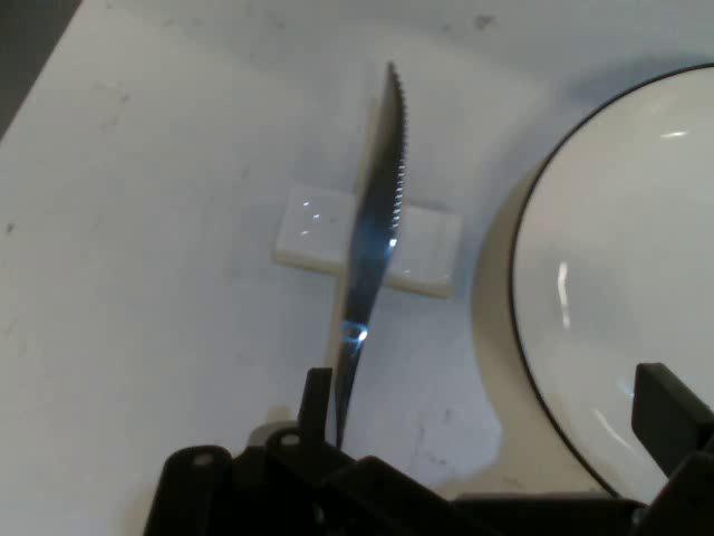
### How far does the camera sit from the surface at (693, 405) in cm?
14.1 cm

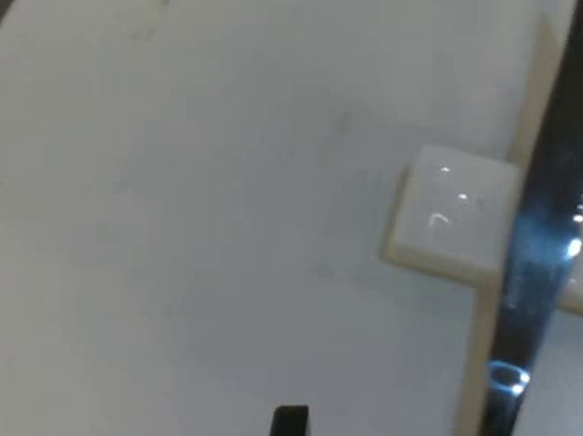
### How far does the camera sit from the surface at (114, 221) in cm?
27.9 cm

